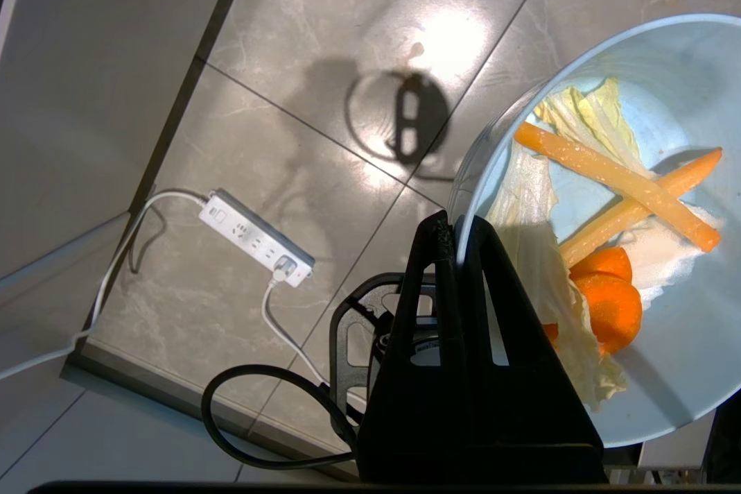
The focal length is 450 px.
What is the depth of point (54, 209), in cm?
49.6
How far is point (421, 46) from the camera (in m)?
0.700
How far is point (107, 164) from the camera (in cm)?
55.5
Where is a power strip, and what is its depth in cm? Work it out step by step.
Pixel: (225, 214)
Edge pixels: (208, 201), (309, 276)
Size in the image = sqrt((309 - 208)^2 + (276 - 201)^2) = 126 px
True size: about 21.4 cm
Depth = focal length * true size / size in the image = 450 * 21.4 / 126 = 76.4 cm
